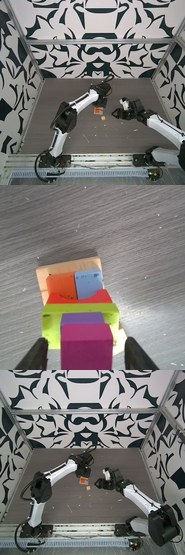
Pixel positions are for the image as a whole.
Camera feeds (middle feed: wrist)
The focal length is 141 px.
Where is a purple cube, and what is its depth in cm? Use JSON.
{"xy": [81, 319], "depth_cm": 9.7}
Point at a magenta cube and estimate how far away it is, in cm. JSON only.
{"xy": [86, 353], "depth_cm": 8.0}
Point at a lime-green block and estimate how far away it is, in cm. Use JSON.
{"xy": [52, 329], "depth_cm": 10.9}
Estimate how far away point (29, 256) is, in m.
0.17
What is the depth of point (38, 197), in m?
0.16
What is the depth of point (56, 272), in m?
0.16
